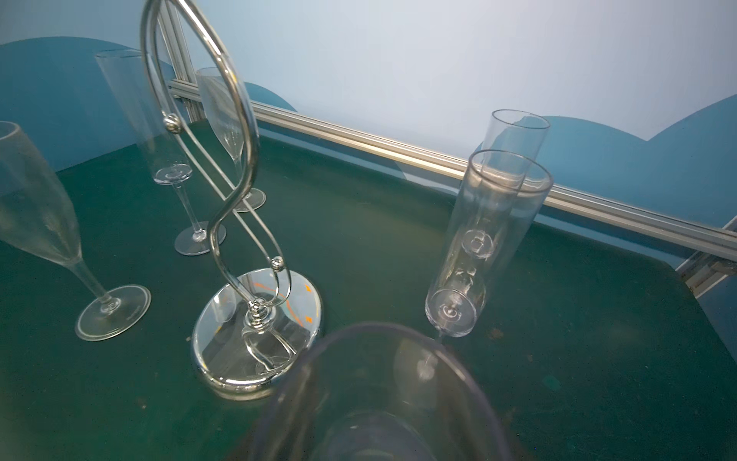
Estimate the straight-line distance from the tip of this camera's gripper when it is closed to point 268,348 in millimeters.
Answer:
230

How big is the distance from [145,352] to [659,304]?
0.690 metres

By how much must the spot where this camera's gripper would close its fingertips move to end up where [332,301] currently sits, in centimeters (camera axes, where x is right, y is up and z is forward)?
(-5.0, -6.4, 25.2)

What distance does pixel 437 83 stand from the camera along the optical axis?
19.08 inches

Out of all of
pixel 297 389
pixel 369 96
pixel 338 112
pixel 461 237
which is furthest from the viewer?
pixel 338 112

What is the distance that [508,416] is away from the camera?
26.6cm

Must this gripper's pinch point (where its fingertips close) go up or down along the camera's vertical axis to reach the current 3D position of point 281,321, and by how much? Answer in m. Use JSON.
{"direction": "down", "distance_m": 0.069}

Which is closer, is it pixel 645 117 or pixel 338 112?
pixel 645 117

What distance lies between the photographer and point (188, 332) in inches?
11.90

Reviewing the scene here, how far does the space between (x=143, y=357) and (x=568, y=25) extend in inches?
26.53

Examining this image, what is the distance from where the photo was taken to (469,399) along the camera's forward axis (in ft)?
0.232

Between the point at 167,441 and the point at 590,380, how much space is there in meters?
0.440

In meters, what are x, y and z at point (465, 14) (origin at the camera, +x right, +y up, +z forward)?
(0.154, 0.296, 0.417)

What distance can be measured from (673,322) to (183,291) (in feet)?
2.231

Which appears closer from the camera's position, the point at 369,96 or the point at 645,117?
the point at 645,117

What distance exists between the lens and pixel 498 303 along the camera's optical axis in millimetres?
367

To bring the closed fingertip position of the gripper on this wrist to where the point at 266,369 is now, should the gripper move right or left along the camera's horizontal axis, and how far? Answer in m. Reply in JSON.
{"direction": "left", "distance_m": 0.106}

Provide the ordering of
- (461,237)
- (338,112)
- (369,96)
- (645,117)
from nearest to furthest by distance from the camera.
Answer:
(461,237), (645,117), (369,96), (338,112)

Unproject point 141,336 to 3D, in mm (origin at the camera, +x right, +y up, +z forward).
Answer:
(-262, -135, 294)

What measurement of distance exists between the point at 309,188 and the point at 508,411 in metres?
0.451

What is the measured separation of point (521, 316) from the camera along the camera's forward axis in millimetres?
353

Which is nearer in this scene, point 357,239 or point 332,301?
point 332,301

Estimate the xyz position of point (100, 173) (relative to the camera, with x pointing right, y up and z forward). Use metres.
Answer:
(-0.540, 0.069, 0.515)

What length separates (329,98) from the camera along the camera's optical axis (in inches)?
23.18

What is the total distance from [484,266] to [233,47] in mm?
730

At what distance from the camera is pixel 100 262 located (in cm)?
36.2

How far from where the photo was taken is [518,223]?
153 millimetres
